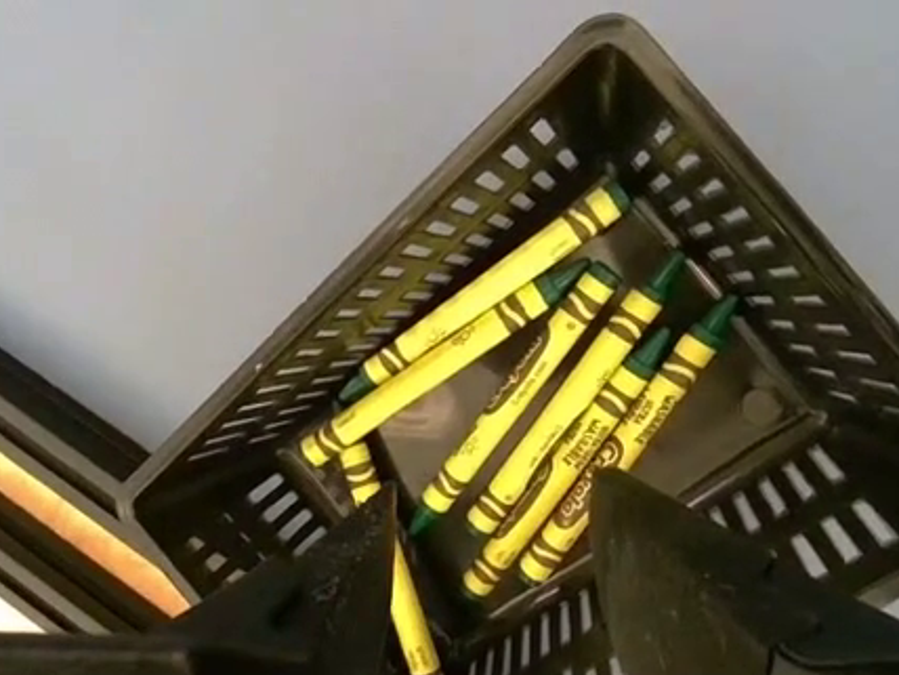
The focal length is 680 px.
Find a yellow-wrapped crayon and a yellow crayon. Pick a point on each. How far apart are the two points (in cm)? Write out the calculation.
Yellow-wrapped crayon: pixel (559, 472), depth: about 17.4 cm
Yellow crayon: pixel (540, 293), depth: about 17.2 cm
Gap across the image: about 4.6 cm
Depth gap = 17.4 - 17.2 = 0.2 cm
Straight-line distance = sqrt(gap across the image^2 + depth gap^2) = sqrt(4.6^2 + 0.2^2) = 4.6 cm
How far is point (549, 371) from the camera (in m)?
0.178
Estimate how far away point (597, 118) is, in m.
0.140
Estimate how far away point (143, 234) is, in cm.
21.1
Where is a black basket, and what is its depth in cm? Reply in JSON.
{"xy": [824, 444], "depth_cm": 16.2}
